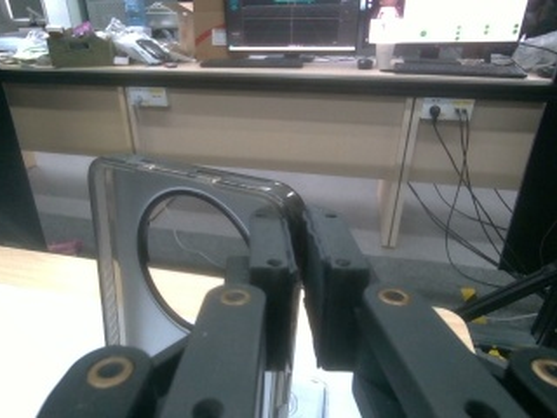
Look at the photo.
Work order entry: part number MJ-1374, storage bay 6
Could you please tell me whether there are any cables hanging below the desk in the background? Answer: Yes, there are.
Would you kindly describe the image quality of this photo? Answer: The photo is somewhat soft and grainy, with washed-out brightness on the white surface at the lower left.
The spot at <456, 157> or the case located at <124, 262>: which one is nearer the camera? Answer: the case located at <124, 262>
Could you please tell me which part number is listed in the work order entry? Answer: The part number listed is MJ-1374.
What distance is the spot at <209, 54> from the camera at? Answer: about 1.77 m
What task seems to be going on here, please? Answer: Gripping a thin, clear-and-grey case-like object
